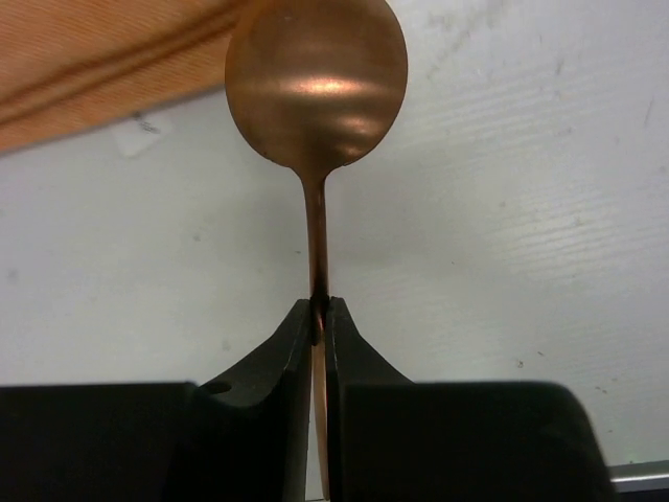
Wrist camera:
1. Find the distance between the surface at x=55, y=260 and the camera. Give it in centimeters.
Roughly 21.2 cm from the viewpoint.
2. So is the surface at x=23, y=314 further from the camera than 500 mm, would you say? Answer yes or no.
No
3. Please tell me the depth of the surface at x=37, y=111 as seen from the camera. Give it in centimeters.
I'd estimate 17.9 cm.
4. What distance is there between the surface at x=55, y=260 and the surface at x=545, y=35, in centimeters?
Around 24.6 cm.
